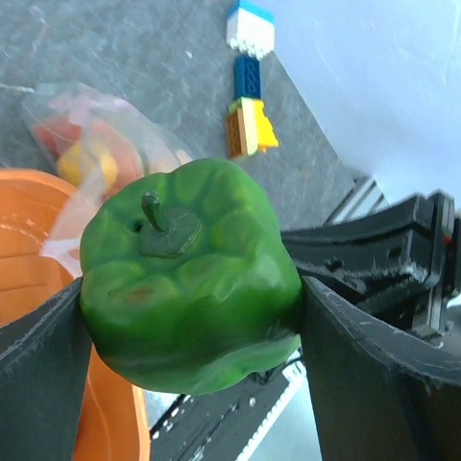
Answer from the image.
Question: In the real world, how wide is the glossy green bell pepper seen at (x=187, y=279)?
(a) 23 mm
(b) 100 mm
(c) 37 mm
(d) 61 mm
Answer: d

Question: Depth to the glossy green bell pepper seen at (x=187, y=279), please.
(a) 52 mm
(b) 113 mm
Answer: b

